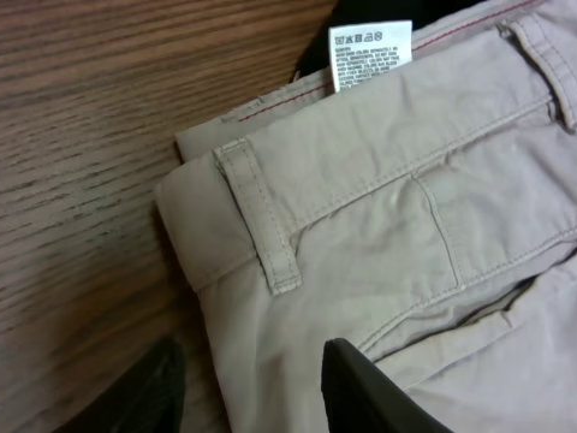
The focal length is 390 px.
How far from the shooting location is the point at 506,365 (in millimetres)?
179

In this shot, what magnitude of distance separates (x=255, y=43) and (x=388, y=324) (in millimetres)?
140

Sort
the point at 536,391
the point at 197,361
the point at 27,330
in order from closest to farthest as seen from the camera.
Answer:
the point at 27,330 < the point at 197,361 < the point at 536,391

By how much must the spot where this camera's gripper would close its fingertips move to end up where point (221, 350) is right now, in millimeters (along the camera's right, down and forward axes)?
(-16, 15, 47)

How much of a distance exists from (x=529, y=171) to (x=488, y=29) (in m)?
0.062

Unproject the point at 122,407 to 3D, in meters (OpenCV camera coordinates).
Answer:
(-0.026, 0.030, 0.058)

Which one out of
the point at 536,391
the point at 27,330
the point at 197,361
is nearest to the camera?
the point at 27,330

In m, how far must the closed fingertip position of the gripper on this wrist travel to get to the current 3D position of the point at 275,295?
0.048

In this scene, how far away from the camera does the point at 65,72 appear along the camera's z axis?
0.149 meters

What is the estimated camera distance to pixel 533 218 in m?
0.174

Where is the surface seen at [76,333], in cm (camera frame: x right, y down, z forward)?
(-8.2, 4.5, 14.3)

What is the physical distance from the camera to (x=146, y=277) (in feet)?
0.512

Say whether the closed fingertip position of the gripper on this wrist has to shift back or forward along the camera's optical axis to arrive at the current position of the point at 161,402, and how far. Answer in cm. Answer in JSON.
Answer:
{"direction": "back", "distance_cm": 2.1}

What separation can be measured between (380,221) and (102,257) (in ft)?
0.361

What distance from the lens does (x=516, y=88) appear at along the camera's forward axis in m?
0.170

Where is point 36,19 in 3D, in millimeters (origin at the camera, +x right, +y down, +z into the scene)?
(-101, -79, 146)

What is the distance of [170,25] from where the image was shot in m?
0.170

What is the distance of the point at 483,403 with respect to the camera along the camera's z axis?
0.176m

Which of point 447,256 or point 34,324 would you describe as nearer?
point 34,324

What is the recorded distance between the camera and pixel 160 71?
6.54 inches

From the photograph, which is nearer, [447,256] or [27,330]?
[27,330]

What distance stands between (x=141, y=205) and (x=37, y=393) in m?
0.080

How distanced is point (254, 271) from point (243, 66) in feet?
0.330

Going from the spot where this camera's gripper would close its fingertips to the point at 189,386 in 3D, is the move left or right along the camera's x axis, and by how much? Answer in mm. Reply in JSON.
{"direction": "left", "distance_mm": 32}

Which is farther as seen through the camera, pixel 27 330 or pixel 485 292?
pixel 485 292

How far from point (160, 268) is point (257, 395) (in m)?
0.063

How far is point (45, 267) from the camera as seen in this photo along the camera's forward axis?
0.140 m
